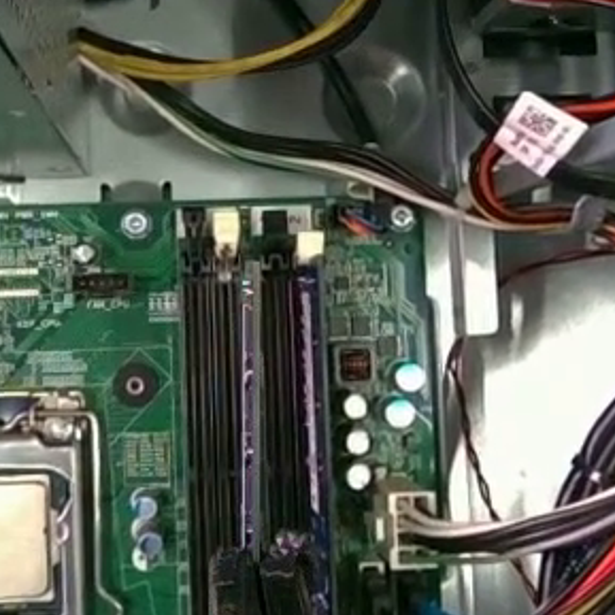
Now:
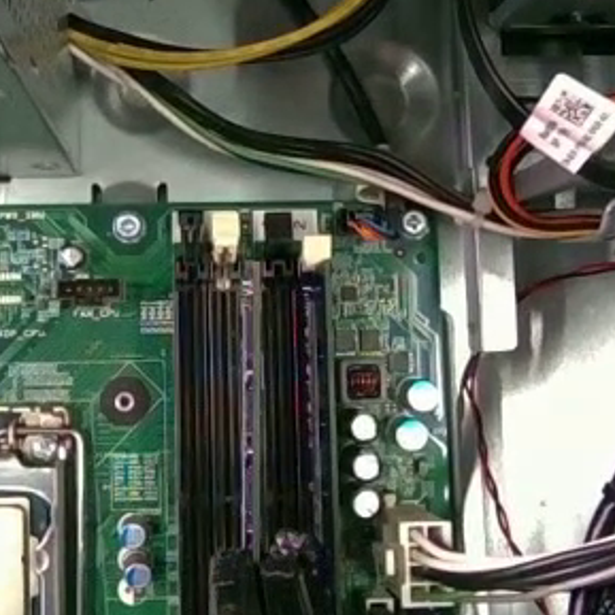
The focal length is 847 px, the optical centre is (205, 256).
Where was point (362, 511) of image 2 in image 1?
[355, 483]
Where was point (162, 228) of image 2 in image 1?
[167, 225]
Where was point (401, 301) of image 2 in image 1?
[389, 289]
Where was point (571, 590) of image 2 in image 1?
[542, 551]
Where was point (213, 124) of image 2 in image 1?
[213, 128]
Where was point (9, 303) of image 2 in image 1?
[27, 296]
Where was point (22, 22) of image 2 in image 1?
[39, 47]
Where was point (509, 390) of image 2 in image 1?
[491, 368]
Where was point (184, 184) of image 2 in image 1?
[186, 182]
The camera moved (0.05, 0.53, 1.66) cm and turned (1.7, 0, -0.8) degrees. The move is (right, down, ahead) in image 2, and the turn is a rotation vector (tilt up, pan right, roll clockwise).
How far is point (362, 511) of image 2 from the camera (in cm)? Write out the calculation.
Match in image 1: (355, 483)
Lens distortion: small
Corrected for the turn = (355, 483) rotated by (-1.7, 0, 0.8) degrees = (353, 512)
Parallax in x = 353 − 362 = -9 px, too small to triangulate
Depth ≈ 19.7 cm
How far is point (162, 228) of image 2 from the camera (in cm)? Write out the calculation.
Match in image 1: (167, 225)
Lens distortion: small
Corrected for the turn = (167, 225) rotated by (-1.7, 0, 0.8) degrees = (167, 250)
Parallax in y = 250 − 228 = 22 px
Pixels from centre = 250 − 256 = -6 px
Depth = (focal length × move down − pixels from centre × move ahead) ÷ parallax = (847 × 0.53 − (-6) × 1.66) ÷ 22 = (448.91 − (-9.96)) ÷ 22 = 458.87 ÷ 22 = 20.9 cm
